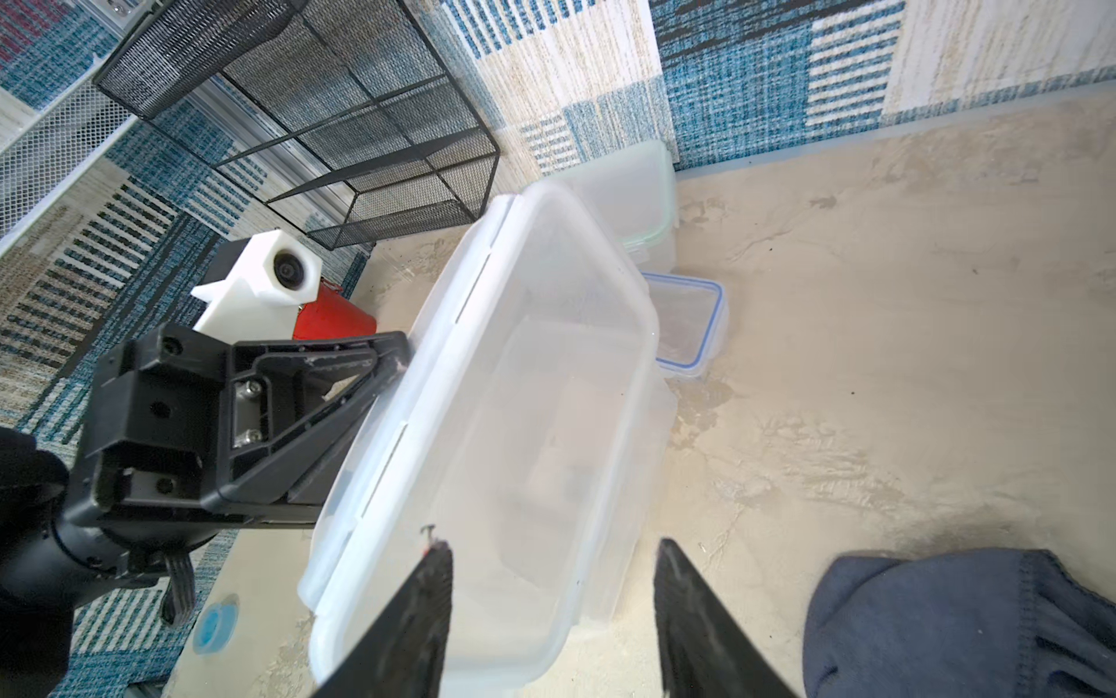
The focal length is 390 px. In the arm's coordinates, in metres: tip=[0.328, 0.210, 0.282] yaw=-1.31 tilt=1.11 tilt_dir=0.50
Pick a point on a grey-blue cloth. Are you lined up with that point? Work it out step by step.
Grey-blue cloth: at (982, 623)
Going straight down, the gripper lands at: (706, 613)
Offset right in the picture ≈ 0.152 m
Offset up in the picture ≈ -0.006 m
Picture right, in the arm's axes = (cos(yaw), sin(yaw)) = (cos(-1.31), sin(-1.31)) = (0.258, -0.966)
Picture up, in the arm's axes = (-sin(yaw), cos(yaw)) = (0.966, 0.258)
Move = offset right × picture right + offset up × picture up = 0.152 × (0.258, -0.966) + (-0.006) × (0.966, 0.258) = (0.033, -0.148) m
New position = tip + move = (0.328, 0.210) + (0.033, -0.148) = (0.361, 0.062) m
Distance to move = √(0.033² + (-0.148)²) = 0.152 m
Lined up (within 0.02 m)? 0.152 ≥ 0.02, so no
